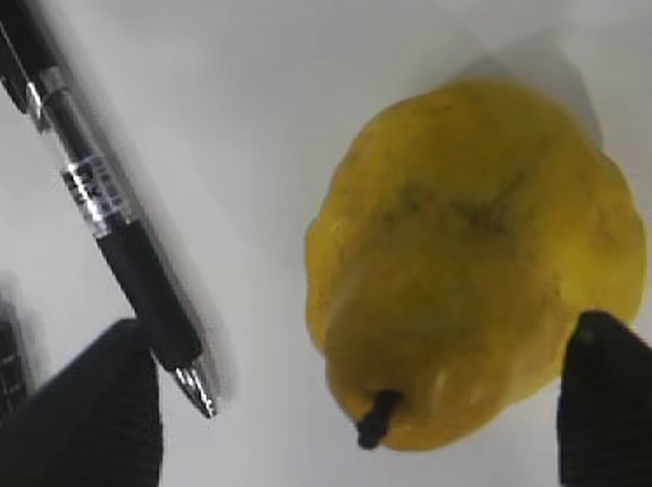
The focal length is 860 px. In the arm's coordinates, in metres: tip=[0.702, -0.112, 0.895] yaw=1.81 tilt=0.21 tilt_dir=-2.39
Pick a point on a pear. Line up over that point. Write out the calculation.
Pear: at (472, 253)
Where the gripper would land: (366, 275)
Error right in the picture ≈ 0.018 m
Error up in the picture ≈ 0.002 m
Picture right, in the arm's axes = (cos(yaw), sin(yaw)) = (cos(1.81), sin(1.81)) = (-0.237, 0.972)
Picture up, in the arm's axes = (-sin(yaw), cos(yaw)) = (-0.972, -0.237)
Move = error right * picture right + error up * picture up = 0.018 * (-0.237, 0.972) + 0.002 * (-0.972, -0.237) = (-0.006, 0.017) m
Goal = tip + move = (0.702, -0.112) + (-0.006, 0.017) = (0.696, -0.095) m
Length of the move = sqrt((-0.006)^2 + 0.017^2) = 0.018 m
Lined up already (within 0.02 m)? 0.018 < 0.02, so yes
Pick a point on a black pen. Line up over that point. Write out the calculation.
Black pen: at (62, 150)
Where the gripper would land: (366, 275)
Error right in the picture ≈ -0.080 m
Error up in the picture ≈ 0.004 m
Picture right, in the arm's axes = (cos(yaw), sin(yaw)) = (cos(1.81), sin(1.81)) = (-0.237, 0.972)
Picture up, in the arm's axes = (-sin(yaw), cos(yaw)) = (-0.972, -0.237)
Move = error right * picture right + error up * picture up = -0.080 * (-0.237, 0.972) + 0.004 * (-0.972, -0.237) = (0.015, -0.079) m
Goal = tip + move = (0.702, -0.112) + (0.015, -0.079) = (0.717, -0.191) m
Length of the move = sqrt(0.015^2 + (-0.079)^2) = 0.080 m
Lined up already (within 0.02 m)? 0.080 >= 0.02, so no
